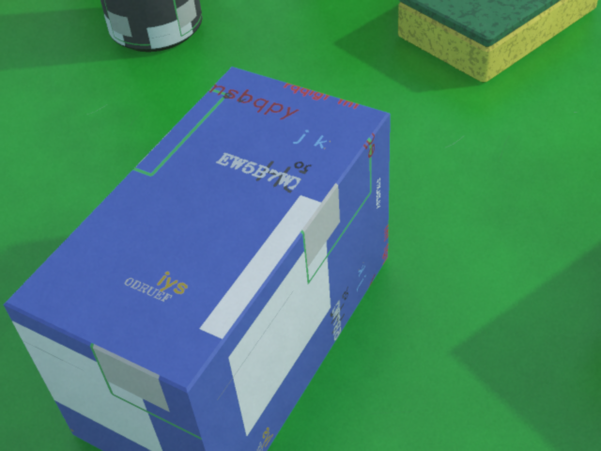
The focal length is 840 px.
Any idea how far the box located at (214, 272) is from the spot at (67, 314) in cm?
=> 4.4 cm
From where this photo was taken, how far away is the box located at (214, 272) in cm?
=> 24.8 cm
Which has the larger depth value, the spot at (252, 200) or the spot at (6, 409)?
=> The spot at (6, 409)
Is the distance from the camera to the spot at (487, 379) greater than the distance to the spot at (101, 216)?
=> Yes
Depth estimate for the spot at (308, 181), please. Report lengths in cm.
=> 27.1 cm
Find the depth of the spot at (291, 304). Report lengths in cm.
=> 26.8 cm
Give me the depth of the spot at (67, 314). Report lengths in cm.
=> 24.1 cm
